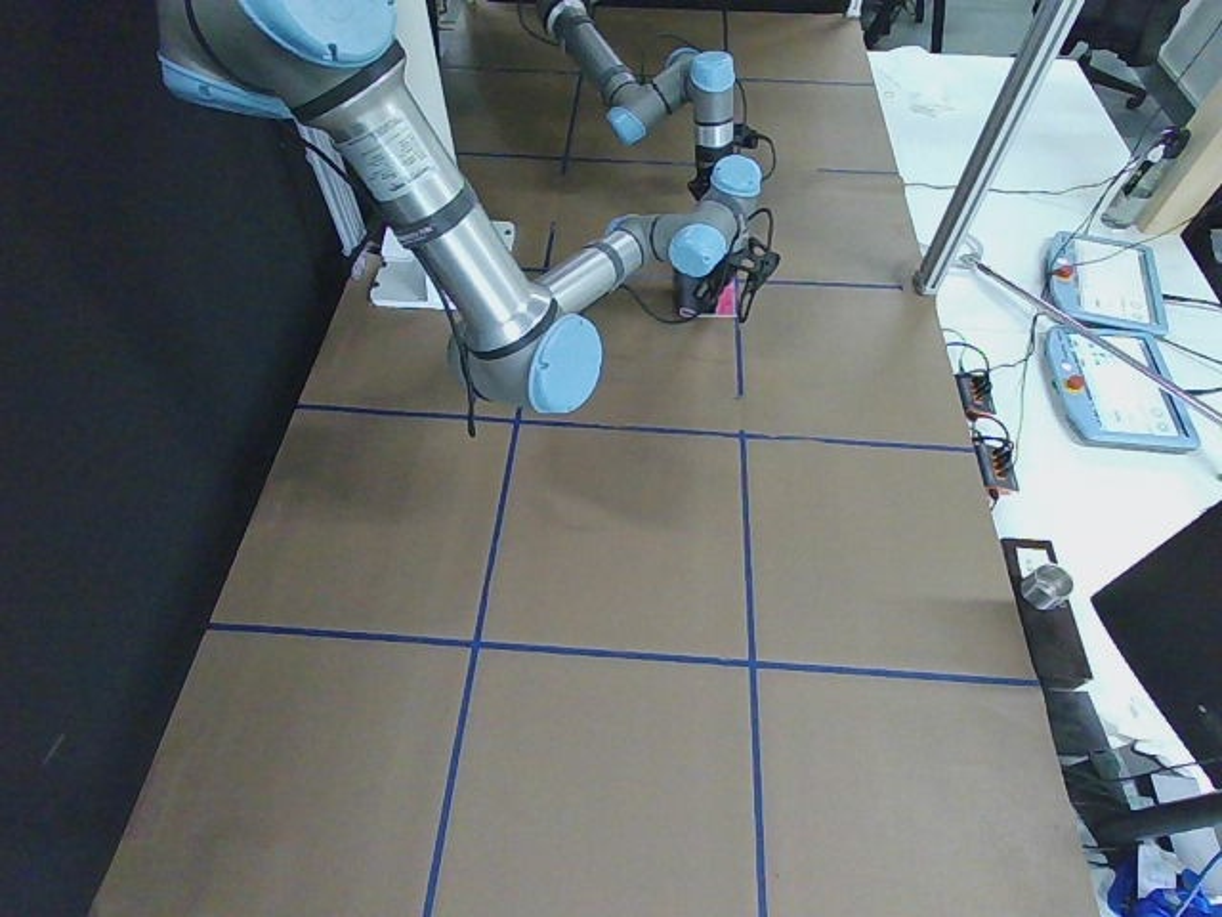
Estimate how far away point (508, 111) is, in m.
1.82
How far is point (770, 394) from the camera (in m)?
1.29
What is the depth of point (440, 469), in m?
1.19
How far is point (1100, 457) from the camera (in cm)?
133.5
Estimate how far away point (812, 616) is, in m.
1.04
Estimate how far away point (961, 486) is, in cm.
117.3
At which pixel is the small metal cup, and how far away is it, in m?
(1049, 587), 1.080 m
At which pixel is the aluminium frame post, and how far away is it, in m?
(1045, 37), 1.026 m
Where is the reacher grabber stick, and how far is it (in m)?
(970, 251), 1.649 m
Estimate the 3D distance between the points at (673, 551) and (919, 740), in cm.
42.3
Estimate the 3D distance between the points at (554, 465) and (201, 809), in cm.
67.5
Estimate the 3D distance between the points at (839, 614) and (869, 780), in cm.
22.7
